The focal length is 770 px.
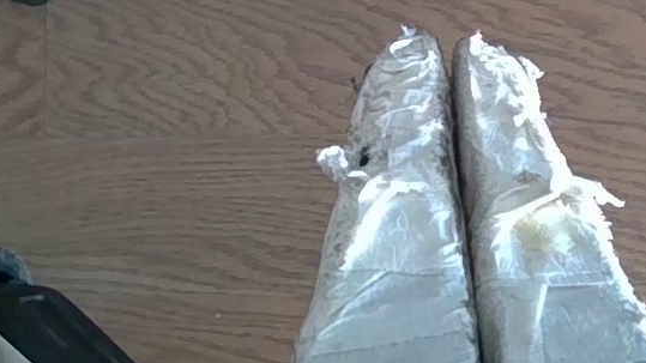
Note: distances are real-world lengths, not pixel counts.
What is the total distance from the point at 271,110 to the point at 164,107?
0.290 ft

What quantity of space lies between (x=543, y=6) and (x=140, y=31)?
33.1cm

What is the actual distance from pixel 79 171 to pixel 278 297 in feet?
0.64

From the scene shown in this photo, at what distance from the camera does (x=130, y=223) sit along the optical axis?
648 millimetres

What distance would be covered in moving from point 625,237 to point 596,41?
0.514 ft

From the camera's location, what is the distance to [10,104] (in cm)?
66.1

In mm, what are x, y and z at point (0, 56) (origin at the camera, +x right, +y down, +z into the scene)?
(-271, -106, 662)

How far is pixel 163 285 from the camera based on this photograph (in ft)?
2.12

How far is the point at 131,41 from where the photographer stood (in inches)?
25.53

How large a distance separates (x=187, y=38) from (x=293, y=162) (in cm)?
13.5

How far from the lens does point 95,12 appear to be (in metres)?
0.65

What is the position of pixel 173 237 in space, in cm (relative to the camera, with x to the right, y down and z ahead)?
(-12.2, 4.4, 64.4)

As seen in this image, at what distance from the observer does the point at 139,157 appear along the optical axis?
2.124 feet

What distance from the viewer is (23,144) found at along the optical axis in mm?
659

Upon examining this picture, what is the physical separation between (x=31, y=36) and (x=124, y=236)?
7.31 inches

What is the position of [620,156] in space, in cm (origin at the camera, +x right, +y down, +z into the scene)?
(23.3, -2.0, 59.8)

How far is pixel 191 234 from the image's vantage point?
25.27 inches

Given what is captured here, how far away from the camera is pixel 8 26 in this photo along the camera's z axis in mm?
662
